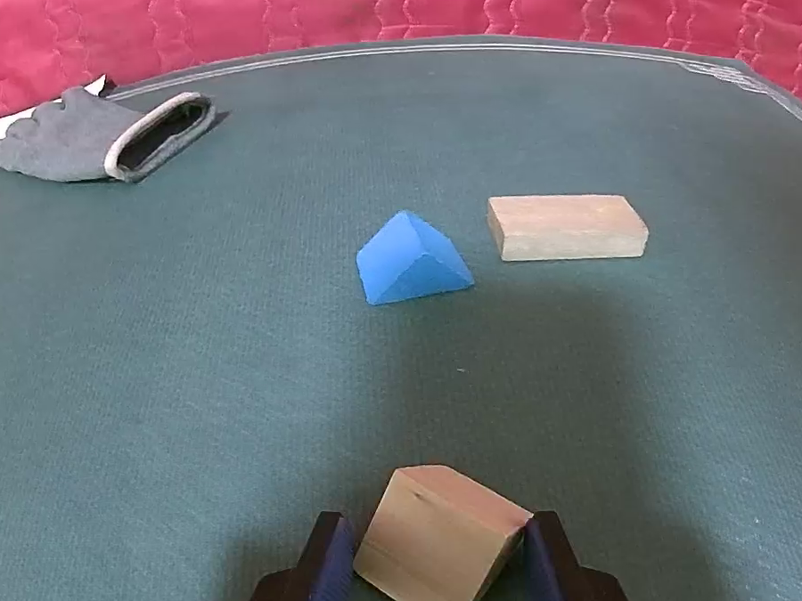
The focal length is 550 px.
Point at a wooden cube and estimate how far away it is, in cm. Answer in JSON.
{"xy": [437, 542], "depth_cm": 11.6}
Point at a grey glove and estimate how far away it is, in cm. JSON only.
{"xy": [80, 136], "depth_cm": 27.0}
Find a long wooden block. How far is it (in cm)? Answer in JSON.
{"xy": [530, 224], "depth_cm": 20.2}
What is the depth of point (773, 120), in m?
0.354
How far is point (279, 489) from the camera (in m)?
0.143
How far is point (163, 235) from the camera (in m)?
0.221
